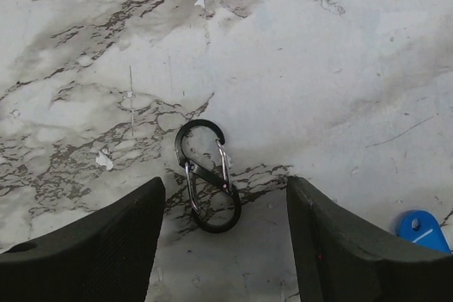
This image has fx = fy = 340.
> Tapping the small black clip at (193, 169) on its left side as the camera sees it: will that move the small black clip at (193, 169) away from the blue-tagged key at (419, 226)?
no
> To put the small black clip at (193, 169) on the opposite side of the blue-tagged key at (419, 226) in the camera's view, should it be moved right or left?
right
